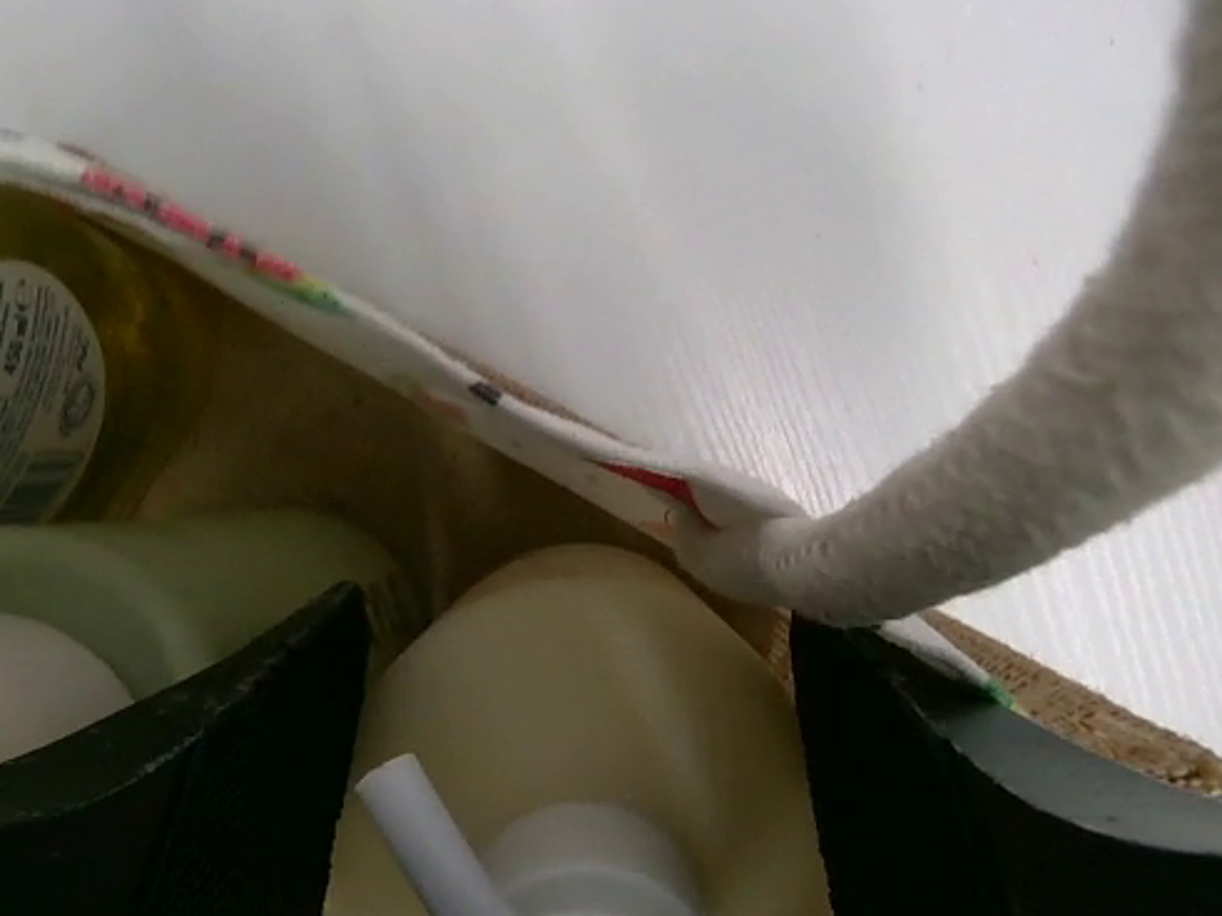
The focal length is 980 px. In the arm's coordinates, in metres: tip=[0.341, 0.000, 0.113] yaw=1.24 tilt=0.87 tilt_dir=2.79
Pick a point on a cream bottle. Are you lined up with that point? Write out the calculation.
Cream bottle: pixel (603, 785)
Going straight down, the gripper lands at: (577, 601)
Error right in the picture ≈ 0.004 m
Error up in the picture ≈ -0.023 m
Picture right, in the arm's axes = (cos(yaw), sin(yaw)) = (cos(1.24), sin(1.24)) = (0.325, 0.946)
Picture up, in the arm's axes = (-sin(yaw), cos(yaw)) = (-0.946, 0.325)
Move = error right × picture right + error up × picture up = 0.004 × (0.325, 0.946) + (-0.023) × (-0.946, 0.325) = (0.023, -0.004) m
New position = tip + move = (0.341, 0.000) + (0.023, -0.004) = (0.364, -0.004) m
Length of the move = √(0.023² + (-0.004)²) = 0.023 m
Lined up (within 0.02 m)? 0.023 ≥ 0.02, so no
